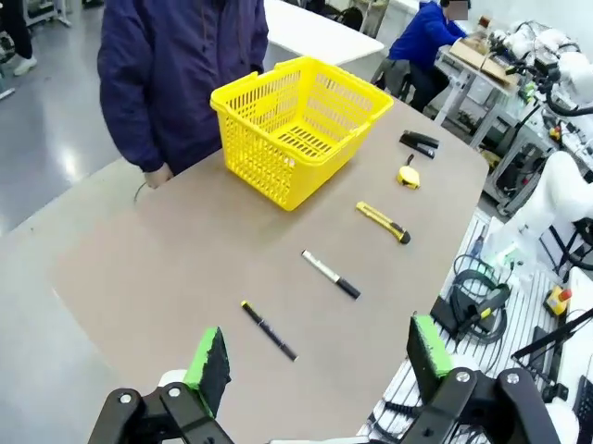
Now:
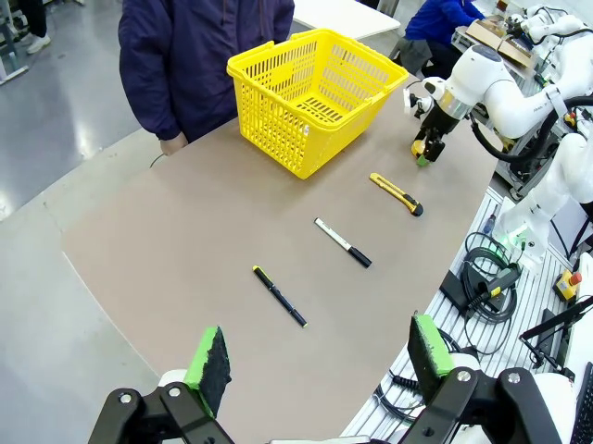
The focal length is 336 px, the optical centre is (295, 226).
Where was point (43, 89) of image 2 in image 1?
[29, 112]
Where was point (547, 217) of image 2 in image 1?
[535, 236]
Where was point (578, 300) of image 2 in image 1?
[569, 315]
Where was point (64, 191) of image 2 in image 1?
[51, 217]
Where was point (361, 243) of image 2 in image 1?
[349, 275]
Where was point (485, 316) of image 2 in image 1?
[475, 338]
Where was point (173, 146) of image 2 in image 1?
[157, 178]
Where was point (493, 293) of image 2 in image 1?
[483, 315]
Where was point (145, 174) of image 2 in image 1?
[131, 206]
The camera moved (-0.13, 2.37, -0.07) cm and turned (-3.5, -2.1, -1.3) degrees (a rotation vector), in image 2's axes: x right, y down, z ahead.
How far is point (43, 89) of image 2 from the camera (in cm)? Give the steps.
Match in image 1: (29, 112)
Lens distortion: too large to triangulate
Depth by eye: about 195.6 cm
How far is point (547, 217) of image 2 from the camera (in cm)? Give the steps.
Match in image 1: (535, 236)
Lens distortion: too large to triangulate
Depth by eye: about 82.4 cm
